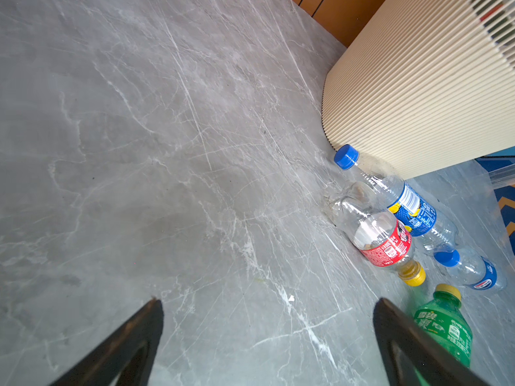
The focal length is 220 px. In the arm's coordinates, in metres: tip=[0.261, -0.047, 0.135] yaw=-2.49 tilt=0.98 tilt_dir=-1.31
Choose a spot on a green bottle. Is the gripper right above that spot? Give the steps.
Green bottle: pixel (438, 318)
Going straight down, the gripper lands at: (197, 301)
Gap right in the picture ≈ 0.294 m
Gap up in the picture ≈ -0.025 m
Picture right, in the arm's axes = (cos(yaw), sin(yaw)) = (cos(-2.49), sin(-2.49)) = (-0.795, -0.606)
Picture up, in the arm's axes = (-sin(yaw), cos(yaw)) = (0.606, -0.795)
Move = gap right × picture right + gap up × picture up = 0.294 × (-0.795, -0.606) + (-0.025) × (0.606, -0.795) = (-0.249, -0.158) m
Goal = tip + move = (0.261, -0.047) + (-0.249, -0.158) = (0.012, -0.205) m
Length of the move = √((-0.249)² + (-0.158)²) = 0.295 m
Lined up (within 0.02 m)? 0.295 ≥ 0.02, so no
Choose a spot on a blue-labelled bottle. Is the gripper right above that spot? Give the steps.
Blue-labelled bottle: pixel (430, 226)
Going straight down, the gripper lands at: (197, 301)
Gap right in the picture ≈ 0.311 m
Gap up in the picture ≈ 0.086 m
Picture right, in the arm's axes = (cos(yaw), sin(yaw)) = (cos(-2.49), sin(-2.49)) = (-0.795, -0.606)
Picture up, in the arm's axes = (-sin(yaw), cos(yaw)) = (0.606, -0.795)
Move = gap right × picture right + gap up × picture up = 0.311 × (-0.795, -0.606) + 0.086 × (0.606, -0.795) = (-0.195, -0.257) m
Goal = tip + move = (0.261, -0.047) + (-0.195, -0.257) = (0.066, -0.304) m
Length of the move = √((-0.195)² + (-0.257)²) = 0.323 m
Lined up (within 0.02 m)? 0.323 ≥ 0.02, so no
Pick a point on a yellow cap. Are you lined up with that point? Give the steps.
Yellow cap: pixel (447, 289)
Going straight down, the gripper lands at: (197, 301)
Gap right in the picture ≈ 0.346 m
Gap up in the picture ≈ 0.007 m
Picture right, in the arm's axes = (cos(yaw), sin(yaw)) = (cos(-2.49), sin(-2.49)) = (-0.795, -0.606)
Picture up, in the arm's axes = (-sin(yaw), cos(yaw)) = (0.606, -0.795)
Move = gap right × picture right + gap up × picture up = 0.346 × (-0.795, -0.606) + 0.007 × (0.606, -0.795) = (-0.271, -0.215) m
Goal = tip + move = (0.261, -0.047) + (-0.271, -0.215) = (-0.010, -0.262) m
Length of the move = √((-0.271)² + (-0.215)²) = 0.346 m
Lined up (within 0.02 m)? 0.346 ≥ 0.02, so no
